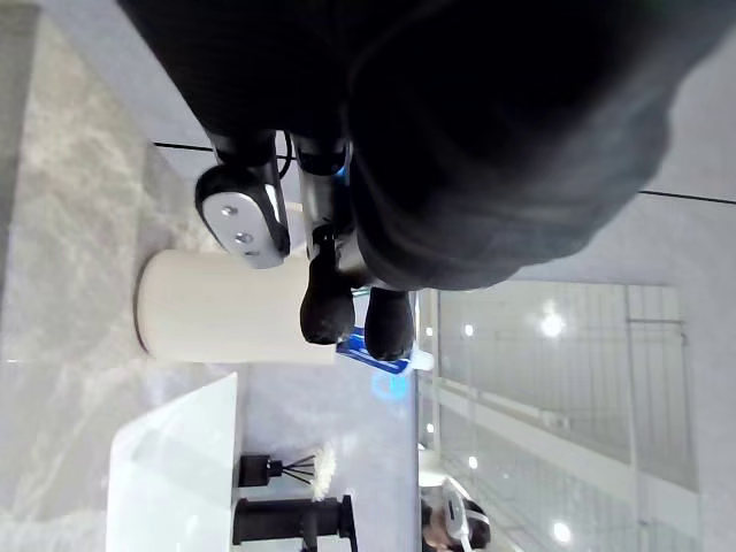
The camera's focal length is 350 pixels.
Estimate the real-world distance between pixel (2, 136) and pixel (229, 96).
Approx. 12 cm.

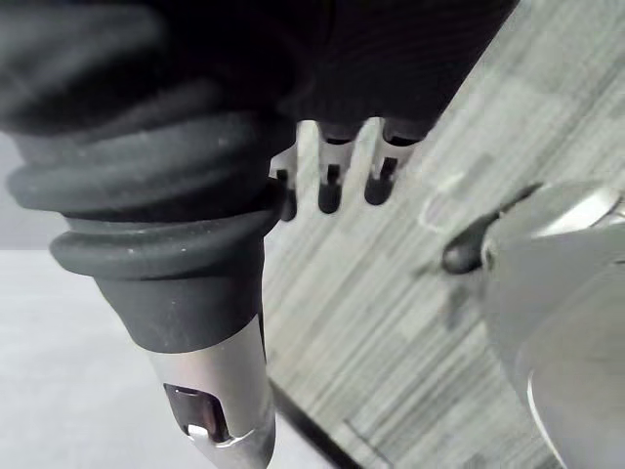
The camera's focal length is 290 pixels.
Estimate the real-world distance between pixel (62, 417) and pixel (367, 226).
Approx. 56 cm.

